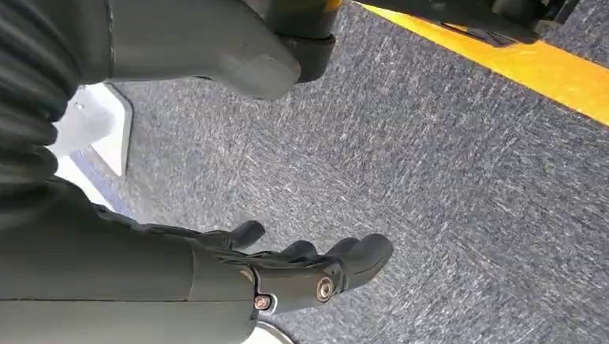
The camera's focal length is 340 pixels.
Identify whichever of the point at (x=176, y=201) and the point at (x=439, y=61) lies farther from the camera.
the point at (x=176, y=201)
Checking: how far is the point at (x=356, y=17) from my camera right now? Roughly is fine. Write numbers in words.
sixty-two centimetres
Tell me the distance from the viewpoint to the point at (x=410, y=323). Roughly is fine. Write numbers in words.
seventy-one centimetres
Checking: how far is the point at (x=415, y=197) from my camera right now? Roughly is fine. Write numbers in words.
sixty-four centimetres
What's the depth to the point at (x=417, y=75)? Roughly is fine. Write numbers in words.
fifty-eight centimetres
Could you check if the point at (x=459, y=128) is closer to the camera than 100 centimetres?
yes
